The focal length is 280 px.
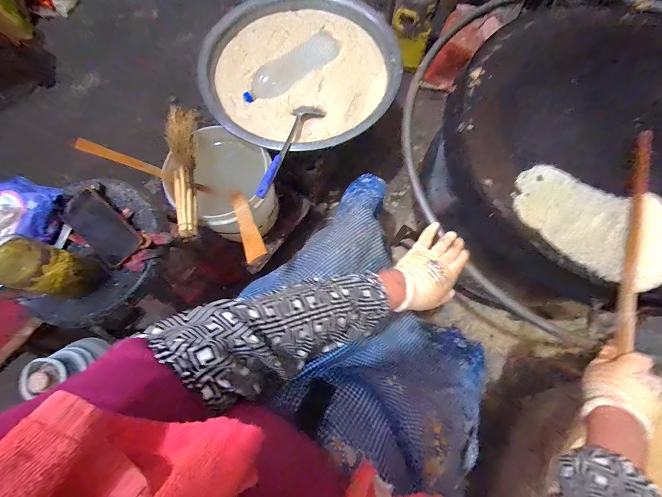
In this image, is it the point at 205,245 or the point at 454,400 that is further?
the point at 205,245

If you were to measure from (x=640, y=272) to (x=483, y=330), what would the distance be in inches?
22.81

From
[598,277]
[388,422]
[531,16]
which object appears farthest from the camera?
[531,16]

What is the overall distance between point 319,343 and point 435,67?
1.15 m

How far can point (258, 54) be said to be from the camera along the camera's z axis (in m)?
0.80

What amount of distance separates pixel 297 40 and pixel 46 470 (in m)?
0.99

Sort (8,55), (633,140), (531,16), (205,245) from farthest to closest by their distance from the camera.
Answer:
1. (8,55)
2. (205,245)
3. (531,16)
4. (633,140)

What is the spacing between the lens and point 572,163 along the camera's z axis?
0.51 m

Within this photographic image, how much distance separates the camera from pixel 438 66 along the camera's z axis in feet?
3.47

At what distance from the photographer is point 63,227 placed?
54.7 centimetres

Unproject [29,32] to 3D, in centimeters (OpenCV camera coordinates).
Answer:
(-145.0, -103.5, 135.2)

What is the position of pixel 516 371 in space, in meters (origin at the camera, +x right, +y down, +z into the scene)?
(0.614, 0.406, 0.930)

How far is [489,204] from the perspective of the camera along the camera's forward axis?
0.50m

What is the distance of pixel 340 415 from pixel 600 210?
54.5 cm

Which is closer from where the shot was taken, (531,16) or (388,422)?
(388,422)

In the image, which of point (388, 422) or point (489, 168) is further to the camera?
point (489, 168)

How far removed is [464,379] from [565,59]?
663mm

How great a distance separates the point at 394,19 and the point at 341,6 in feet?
1.21

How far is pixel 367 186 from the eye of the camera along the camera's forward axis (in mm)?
666

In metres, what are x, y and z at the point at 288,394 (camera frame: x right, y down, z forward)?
(-0.053, 0.182, 0.351)

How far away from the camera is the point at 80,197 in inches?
22.05

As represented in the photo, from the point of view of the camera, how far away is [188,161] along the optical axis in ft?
2.14

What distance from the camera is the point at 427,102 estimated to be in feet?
3.45
